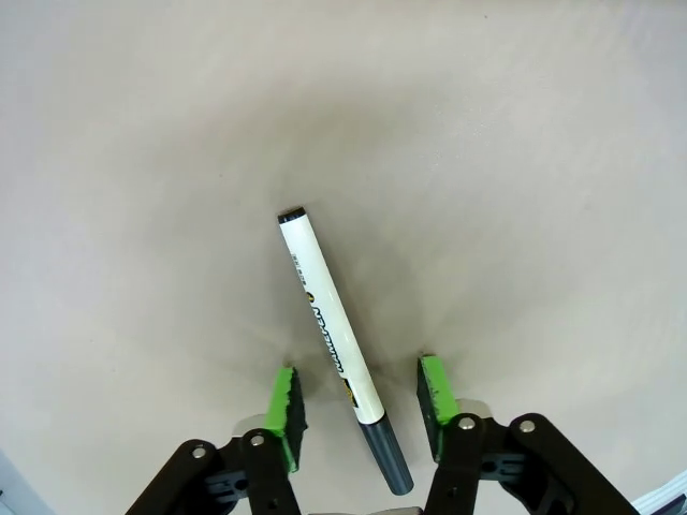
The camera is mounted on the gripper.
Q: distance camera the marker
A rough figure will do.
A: around 13cm
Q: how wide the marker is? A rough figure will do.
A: around 1cm
